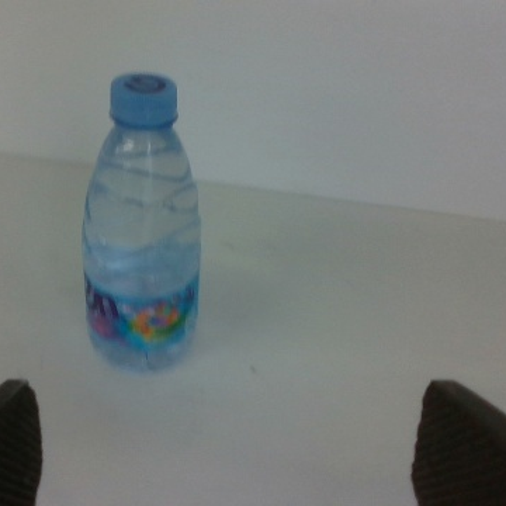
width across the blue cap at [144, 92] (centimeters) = 3.1
